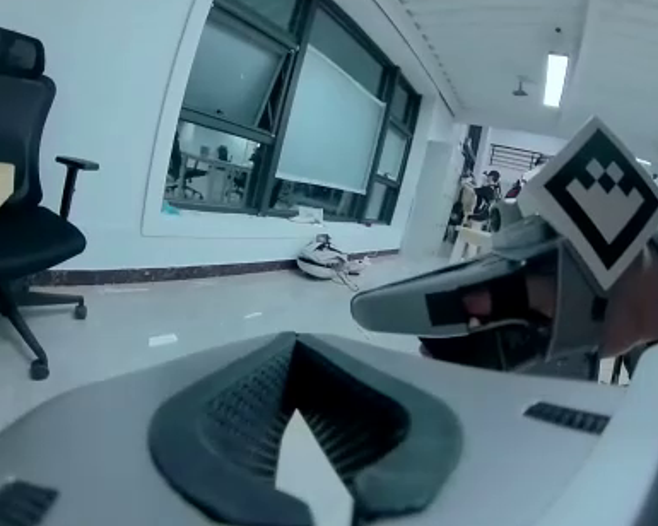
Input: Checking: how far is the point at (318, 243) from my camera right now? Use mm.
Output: 2278 millimetres
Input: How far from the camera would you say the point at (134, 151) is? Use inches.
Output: 38.5 inches
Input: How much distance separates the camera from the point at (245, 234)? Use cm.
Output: 176.0 centimetres
